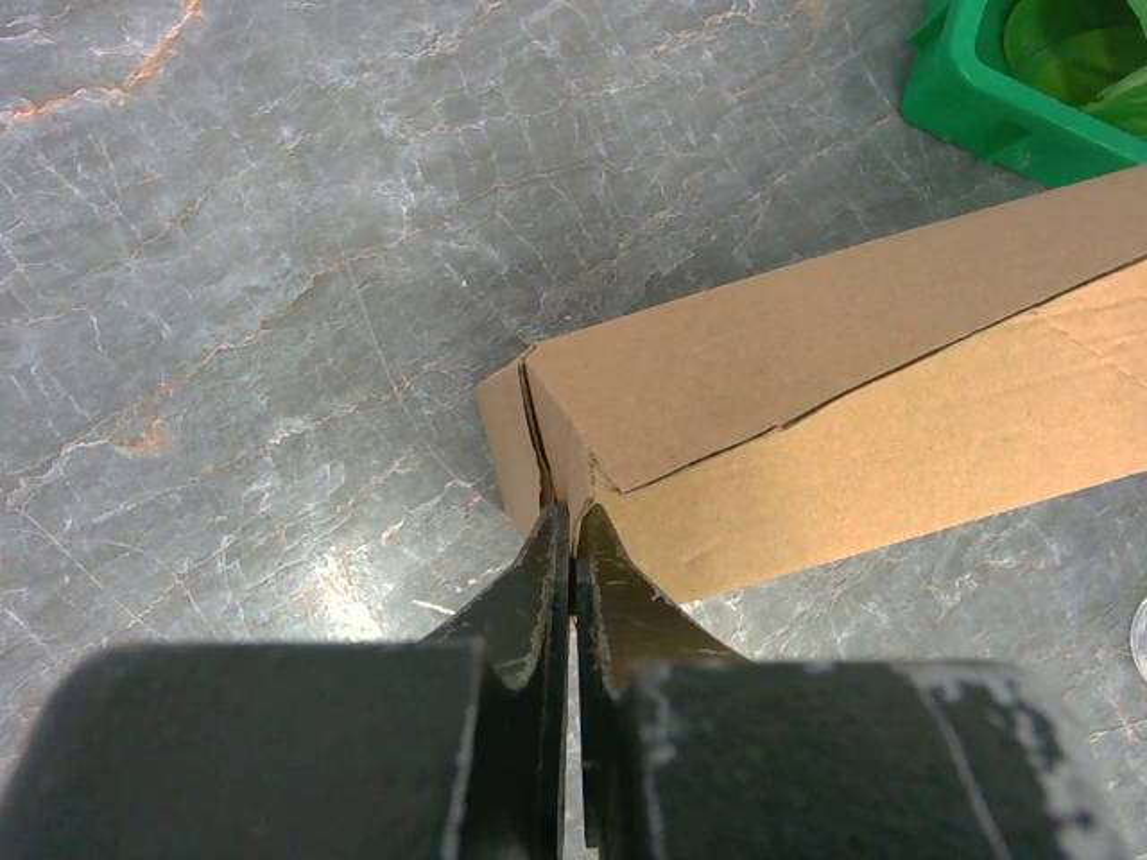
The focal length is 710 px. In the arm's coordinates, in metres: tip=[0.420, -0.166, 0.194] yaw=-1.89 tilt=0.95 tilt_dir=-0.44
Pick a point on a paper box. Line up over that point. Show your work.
Paper box: pixel (843, 412)
Where the gripper would land: (516, 504)
Gap right in the picture ≈ 0.060 m
Gap up in the picture ≈ 0.024 m
Picture right, in the arm's axes = (cos(yaw), sin(yaw)) = (cos(-1.89), sin(-1.89)) = (-0.314, -0.949)
Picture up, in the arm's axes = (-sin(yaw), cos(yaw)) = (0.949, -0.314)
Move = gap right × picture right + gap up × picture up = 0.060 × (-0.314, -0.949) + 0.024 × (0.949, -0.314) = (0.004, -0.064) m
Goal = tip + move = (0.420, -0.166) + (0.004, -0.064) = (0.424, -0.230) m
Distance to move = √(0.004² + (-0.064)²) = 0.064 m
Lined up before the move (within 0.02 m)? 0.064 ≥ 0.02, so no
